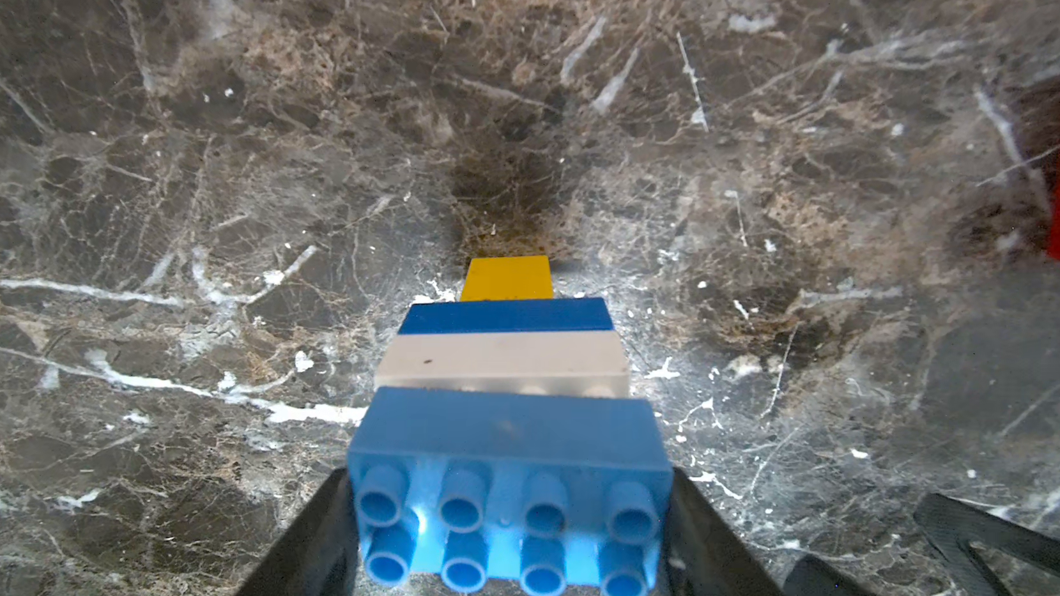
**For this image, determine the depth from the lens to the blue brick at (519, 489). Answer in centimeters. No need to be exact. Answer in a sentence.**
The estimated depth of the blue brick at (519, 489) from the camera is 8 cm.

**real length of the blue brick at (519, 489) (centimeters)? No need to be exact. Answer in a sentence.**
The longest visible dimension of the blue brick at (519, 489) is 6 cm.

